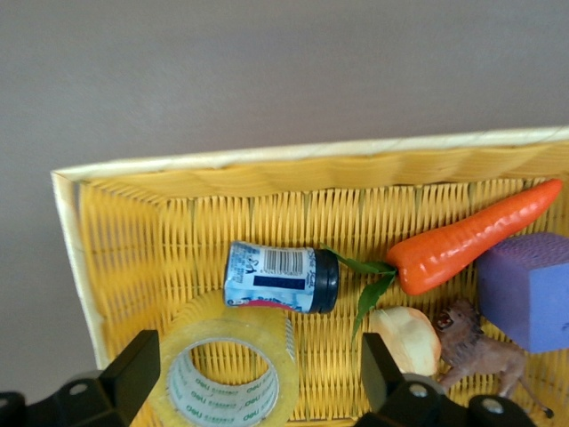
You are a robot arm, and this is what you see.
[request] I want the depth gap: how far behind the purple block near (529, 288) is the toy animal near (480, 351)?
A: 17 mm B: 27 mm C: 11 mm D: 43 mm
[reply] D
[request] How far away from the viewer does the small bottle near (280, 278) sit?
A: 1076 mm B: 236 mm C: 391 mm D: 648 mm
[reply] B
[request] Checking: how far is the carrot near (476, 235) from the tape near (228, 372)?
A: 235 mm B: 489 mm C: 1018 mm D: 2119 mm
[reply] A
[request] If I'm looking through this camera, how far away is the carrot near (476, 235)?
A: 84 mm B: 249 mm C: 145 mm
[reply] B
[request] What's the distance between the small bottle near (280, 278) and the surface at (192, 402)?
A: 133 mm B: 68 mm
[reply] A
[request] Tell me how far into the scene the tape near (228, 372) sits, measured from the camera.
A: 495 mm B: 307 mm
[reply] B
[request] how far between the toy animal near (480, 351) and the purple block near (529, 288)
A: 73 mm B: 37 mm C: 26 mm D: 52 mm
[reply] A
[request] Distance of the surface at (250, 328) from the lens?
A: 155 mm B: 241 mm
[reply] B
